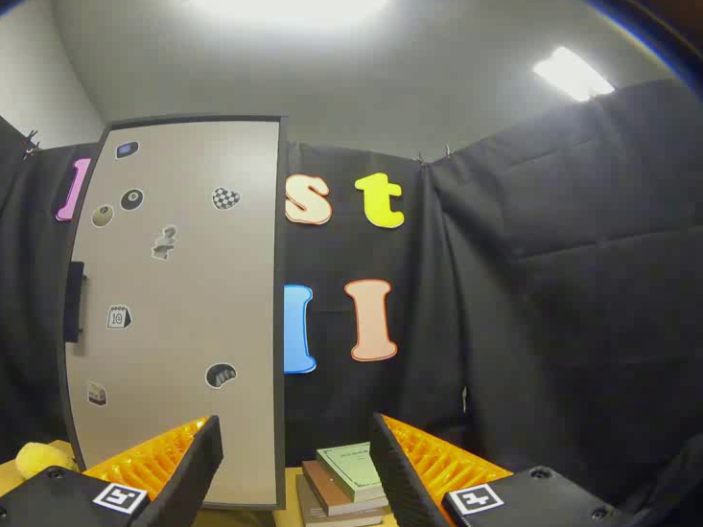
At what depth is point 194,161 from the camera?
0.459m

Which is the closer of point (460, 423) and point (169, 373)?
point (169, 373)

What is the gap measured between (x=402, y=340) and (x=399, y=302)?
15.4 centimetres

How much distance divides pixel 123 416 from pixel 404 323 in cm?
90.9

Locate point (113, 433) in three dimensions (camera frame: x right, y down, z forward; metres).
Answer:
(-0.356, 0.294, 0.287)

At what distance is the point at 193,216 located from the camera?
1.417 feet

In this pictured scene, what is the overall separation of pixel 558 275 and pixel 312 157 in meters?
1.029

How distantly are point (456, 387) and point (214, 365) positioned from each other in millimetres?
767

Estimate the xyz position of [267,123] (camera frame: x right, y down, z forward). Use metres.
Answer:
(-0.151, -0.320, 0.526)

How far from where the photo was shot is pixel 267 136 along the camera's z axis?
516 millimetres

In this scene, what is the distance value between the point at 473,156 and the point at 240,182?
2.966 feet

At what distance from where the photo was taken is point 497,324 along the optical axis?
81.8cm

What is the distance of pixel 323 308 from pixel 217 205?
2.152 feet

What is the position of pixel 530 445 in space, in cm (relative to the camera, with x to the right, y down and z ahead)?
(55.4, 55.3, 61.6)

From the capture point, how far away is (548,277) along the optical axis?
0.737 m

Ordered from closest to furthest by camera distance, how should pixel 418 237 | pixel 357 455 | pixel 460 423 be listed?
pixel 357 455
pixel 460 423
pixel 418 237

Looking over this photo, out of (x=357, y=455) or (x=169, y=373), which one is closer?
(x=169, y=373)

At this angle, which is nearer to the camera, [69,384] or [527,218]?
[69,384]

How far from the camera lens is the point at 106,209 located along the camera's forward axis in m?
0.386

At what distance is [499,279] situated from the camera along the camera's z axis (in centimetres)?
84.7

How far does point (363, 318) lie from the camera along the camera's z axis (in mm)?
1035

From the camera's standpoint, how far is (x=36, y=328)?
1.872ft

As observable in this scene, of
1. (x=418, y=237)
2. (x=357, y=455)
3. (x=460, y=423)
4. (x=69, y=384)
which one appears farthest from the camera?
(x=418, y=237)
